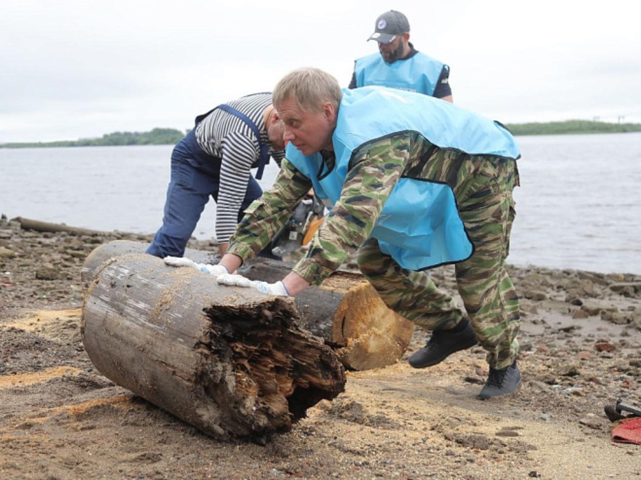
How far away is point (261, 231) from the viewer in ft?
14.3

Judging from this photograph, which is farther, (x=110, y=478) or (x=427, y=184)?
(x=427, y=184)

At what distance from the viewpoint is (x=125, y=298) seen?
4113 millimetres

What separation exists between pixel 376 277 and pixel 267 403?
1.59 meters

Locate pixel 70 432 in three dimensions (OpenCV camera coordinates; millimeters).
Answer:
(-1146, 883, 3789)

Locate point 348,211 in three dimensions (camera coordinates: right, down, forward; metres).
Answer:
(0.12, -0.13, 3.65)

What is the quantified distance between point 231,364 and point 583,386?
10.2 ft

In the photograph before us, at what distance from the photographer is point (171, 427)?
12.9ft

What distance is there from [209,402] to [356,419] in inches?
40.8

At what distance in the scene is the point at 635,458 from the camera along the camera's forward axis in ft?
13.5

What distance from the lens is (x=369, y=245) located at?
5.00 metres

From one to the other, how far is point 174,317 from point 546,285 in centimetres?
815

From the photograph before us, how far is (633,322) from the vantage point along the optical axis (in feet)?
27.4

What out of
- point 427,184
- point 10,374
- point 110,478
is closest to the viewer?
point 110,478

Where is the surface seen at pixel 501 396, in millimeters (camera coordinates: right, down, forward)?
(1151, 996, 5273)

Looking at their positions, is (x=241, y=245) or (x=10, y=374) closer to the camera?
(x=241, y=245)

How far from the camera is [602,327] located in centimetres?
824

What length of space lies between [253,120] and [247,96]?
0.39 meters

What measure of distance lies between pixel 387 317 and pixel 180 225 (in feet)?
6.02

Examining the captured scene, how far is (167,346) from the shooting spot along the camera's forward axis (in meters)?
3.73

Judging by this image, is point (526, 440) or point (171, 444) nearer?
point (171, 444)

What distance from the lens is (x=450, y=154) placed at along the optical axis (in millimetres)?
4344

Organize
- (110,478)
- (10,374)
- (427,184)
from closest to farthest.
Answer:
(110,478)
(427,184)
(10,374)
